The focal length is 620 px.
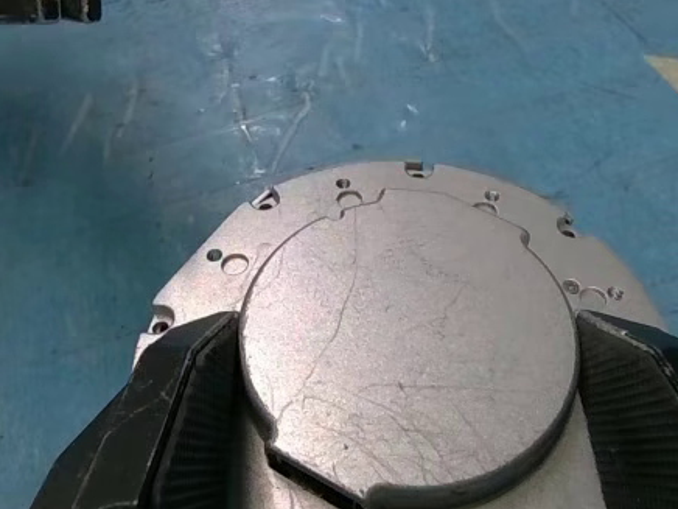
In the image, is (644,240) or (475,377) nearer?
(475,377)

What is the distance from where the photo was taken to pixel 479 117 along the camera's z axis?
7.86 inches

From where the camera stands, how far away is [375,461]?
0.269 ft

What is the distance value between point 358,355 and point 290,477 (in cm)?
2.0

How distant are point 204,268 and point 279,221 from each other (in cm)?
1.7

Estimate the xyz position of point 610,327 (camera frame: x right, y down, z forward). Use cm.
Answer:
(4.0, 1.1, 9.0)

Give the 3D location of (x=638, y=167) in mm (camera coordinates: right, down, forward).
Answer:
(87, -25, 177)

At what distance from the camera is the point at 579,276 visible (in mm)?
110

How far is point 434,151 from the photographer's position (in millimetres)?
192

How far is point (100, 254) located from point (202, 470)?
0.413ft

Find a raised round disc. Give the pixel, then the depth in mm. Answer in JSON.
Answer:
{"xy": [405, 357], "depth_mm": 93}

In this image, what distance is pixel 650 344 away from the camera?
80 mm

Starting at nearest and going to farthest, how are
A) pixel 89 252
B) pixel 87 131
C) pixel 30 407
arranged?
pixel 30 407, pixel 89 252, pixel 87 131

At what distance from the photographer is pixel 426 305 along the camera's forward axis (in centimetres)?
9.9

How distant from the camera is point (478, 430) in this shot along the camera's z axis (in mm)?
85

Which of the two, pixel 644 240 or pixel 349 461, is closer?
pixel 349 461

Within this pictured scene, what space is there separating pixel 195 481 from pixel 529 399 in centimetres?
4.8

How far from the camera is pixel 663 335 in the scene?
0.275 ft
